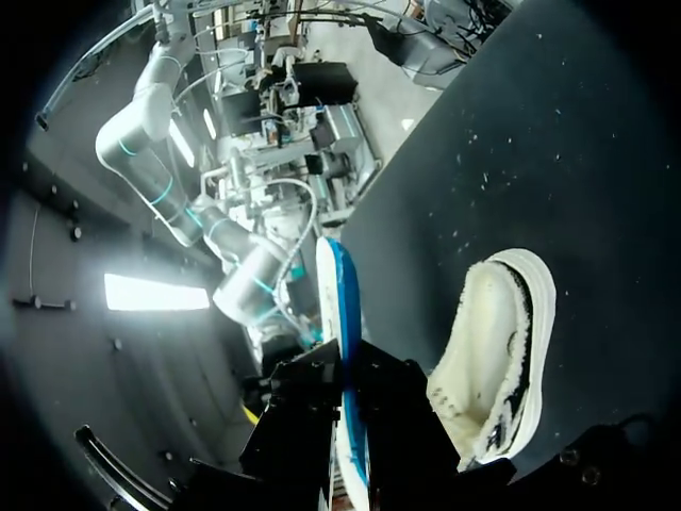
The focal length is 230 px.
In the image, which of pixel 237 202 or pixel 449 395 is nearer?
pixel 449 395

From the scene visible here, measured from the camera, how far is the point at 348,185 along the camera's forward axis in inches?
91.06

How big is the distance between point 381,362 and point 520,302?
10.4 cm

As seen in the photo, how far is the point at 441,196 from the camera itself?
23.1 centimetres

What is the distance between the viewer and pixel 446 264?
0.256 meters

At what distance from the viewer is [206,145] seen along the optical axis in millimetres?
4161

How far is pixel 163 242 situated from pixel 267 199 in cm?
203.7

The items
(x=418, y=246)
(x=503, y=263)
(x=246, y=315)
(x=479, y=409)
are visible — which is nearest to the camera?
(x=503, y=263)

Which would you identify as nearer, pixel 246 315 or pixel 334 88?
pixel 246 315

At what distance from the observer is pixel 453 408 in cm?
17.5

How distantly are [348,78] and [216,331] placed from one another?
545.5 cm

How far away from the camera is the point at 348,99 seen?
1.730 metres

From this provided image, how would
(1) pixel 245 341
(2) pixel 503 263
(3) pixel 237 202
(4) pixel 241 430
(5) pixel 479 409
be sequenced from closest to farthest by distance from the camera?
(2) pixel 503 263, (5) pixel 479 409, (3) pixel 237 202, (4) pixel 241 430, (1) pixel 245 341

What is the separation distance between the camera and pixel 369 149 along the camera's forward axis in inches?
67.07

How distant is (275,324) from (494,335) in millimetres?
342

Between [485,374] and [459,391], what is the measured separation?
45 mm

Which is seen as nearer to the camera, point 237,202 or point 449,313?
point 449,313

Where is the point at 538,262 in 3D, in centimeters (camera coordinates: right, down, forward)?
(15.0, 0.0, 12.9)

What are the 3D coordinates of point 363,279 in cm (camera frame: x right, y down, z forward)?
(4.1, 4.6, 58.5)

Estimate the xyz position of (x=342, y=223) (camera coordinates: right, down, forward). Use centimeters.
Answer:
(-3.3, -24.0, 138.1)

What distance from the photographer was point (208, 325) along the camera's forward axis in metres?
4.114

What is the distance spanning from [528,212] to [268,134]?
2.555m

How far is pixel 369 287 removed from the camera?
0.553m
